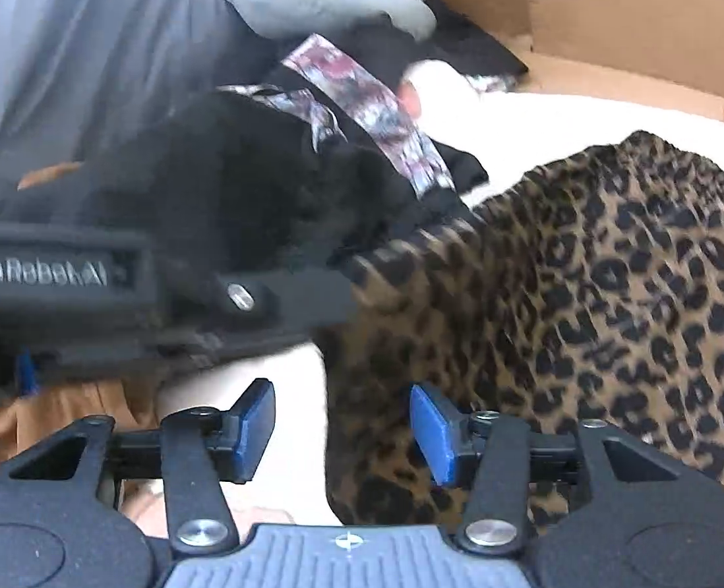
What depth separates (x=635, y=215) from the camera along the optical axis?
310 mm

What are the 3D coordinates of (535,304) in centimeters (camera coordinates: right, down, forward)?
(11.2, 0.8, 30.6)

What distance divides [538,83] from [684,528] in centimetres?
59.9

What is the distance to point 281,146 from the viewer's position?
388mm

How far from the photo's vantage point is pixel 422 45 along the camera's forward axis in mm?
523

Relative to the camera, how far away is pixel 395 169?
0.409 m

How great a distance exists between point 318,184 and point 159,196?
0.126 m

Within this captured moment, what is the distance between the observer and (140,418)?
0.320 m

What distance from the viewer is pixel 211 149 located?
13.83 inches

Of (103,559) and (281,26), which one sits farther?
(281,26)

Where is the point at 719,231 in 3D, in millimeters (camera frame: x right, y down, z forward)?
(245, -41, 270)

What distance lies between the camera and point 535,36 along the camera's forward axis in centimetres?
58.3

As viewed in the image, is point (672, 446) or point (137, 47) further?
point (137, 47)

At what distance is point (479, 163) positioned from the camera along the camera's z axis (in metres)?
0.413

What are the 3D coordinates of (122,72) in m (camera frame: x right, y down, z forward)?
(-0.280, -0.258, 0.485)

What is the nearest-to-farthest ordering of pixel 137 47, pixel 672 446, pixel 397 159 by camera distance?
pixel 672 446
pixel 397 159
pixel 137 47

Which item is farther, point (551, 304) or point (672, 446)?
point (551, 304)

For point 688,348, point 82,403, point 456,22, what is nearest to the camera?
point 688,348

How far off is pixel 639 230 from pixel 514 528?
0.307 meters

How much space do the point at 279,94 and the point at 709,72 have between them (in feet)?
1.581

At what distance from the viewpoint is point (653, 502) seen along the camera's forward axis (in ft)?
0.191

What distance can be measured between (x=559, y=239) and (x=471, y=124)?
18.2cm
